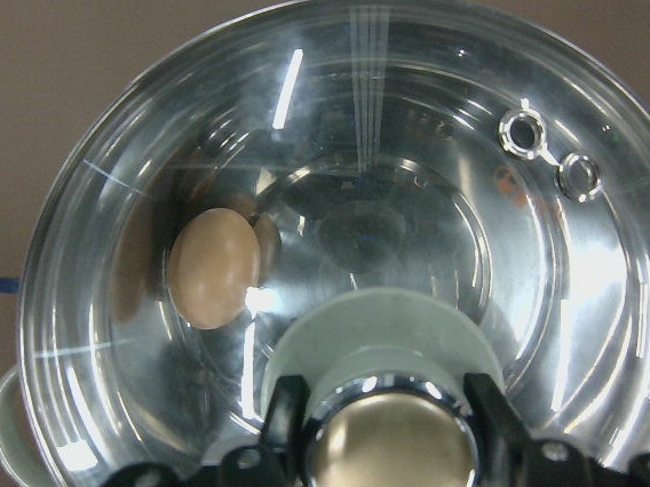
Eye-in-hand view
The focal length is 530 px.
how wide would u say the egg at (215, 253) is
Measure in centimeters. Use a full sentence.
The true width of the egg at (215, 253) is 3.9 cm.
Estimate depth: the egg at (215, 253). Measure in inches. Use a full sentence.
From the viewpoint of this photo, the egg at (215, 253) is 9.5 in away.
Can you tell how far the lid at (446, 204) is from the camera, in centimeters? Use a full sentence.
In camera coordinates, the lid at (446, 204) has a depth of 26.2 cm.
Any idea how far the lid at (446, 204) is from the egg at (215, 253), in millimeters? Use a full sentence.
A string stretched from the lid at (446, 204) to the egg at (215, 253) would measure 113 mm.
